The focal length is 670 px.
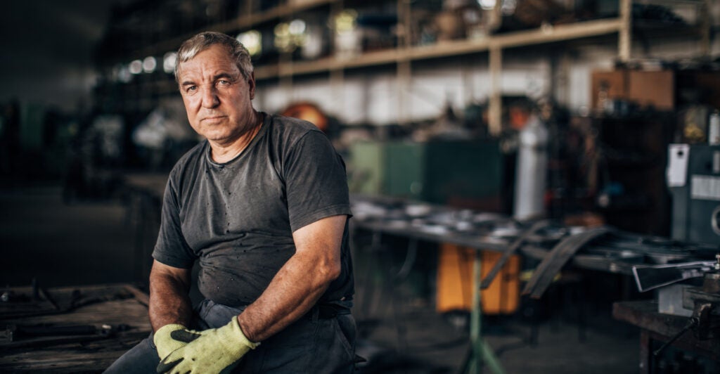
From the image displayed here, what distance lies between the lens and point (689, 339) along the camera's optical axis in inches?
82.4

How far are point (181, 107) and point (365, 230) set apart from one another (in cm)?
1681

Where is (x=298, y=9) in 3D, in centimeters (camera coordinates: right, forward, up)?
(-115, 1245, 332)

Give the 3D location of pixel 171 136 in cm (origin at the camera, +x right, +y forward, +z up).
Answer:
(-274, 971, 73)

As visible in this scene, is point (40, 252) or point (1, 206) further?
point (1, 206)

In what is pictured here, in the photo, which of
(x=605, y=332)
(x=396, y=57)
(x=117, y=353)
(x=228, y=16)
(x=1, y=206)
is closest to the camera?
(x=117, y=353)

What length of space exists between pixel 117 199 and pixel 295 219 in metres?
14.1

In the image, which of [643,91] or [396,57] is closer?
[643,91]

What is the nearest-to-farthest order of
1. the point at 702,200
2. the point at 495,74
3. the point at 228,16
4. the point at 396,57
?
the point at 702,200 → the point at 495,74 → the point at 396,57 → the point at 228,16

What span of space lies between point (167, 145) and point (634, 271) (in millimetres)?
9810

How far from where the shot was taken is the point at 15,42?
2152cm

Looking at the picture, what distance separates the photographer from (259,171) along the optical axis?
2.18 metres

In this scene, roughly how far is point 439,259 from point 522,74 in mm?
6945

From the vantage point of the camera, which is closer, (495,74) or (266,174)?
(266,174)

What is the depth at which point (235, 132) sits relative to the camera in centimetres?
222

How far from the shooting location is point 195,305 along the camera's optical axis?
2465 mm

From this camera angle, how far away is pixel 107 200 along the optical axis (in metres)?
14.7

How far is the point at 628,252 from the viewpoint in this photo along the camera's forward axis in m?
2.90

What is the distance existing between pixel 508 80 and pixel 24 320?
10.5 metres

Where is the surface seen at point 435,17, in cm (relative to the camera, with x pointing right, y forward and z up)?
(103, 906, 230)

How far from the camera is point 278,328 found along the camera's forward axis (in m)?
1.96

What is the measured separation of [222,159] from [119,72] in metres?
25.8

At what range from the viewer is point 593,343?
5.24 m
